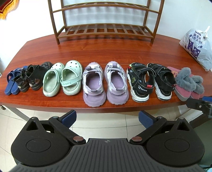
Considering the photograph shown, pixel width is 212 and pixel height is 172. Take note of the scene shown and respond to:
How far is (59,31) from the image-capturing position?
1.904ft

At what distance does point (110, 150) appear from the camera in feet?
0.17

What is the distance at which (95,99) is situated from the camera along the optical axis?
320 mm

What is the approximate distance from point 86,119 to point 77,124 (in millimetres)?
123

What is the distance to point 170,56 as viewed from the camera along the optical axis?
56.2 centimetres

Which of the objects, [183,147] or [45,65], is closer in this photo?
[183,147]

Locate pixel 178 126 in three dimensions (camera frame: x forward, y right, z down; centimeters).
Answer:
(7.1, 6.6, 3.7)

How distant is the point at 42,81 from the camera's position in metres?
0.37

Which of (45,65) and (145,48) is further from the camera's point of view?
(145,48)

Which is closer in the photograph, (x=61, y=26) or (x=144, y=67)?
(x=144, y=67)

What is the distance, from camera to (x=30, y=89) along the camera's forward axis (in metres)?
0.36

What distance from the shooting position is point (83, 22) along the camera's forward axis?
692 mm

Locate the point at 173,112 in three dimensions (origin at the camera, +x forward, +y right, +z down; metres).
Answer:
(1.130, 0.909, 0.363)

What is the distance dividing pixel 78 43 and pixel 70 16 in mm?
318

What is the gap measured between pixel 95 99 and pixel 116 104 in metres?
0.07

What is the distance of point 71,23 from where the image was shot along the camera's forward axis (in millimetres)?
677

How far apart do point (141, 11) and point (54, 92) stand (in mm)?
849
